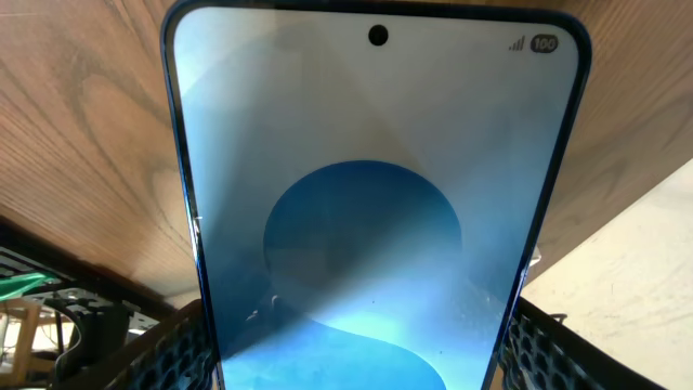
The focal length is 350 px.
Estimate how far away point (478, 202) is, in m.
0.072
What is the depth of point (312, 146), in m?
0.069
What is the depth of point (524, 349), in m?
0.074
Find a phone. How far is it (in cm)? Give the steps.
Position in the image: (374, 115)
Endpoints: (185, 195), (549, 195)
Apparent span = 549 − 185 = 364 px
Physical span ≈ 7.5 cm
Depth = focal length × physical span ÷ apparent span = 350 × 7.5 ÷ 364 = 7.2 cm
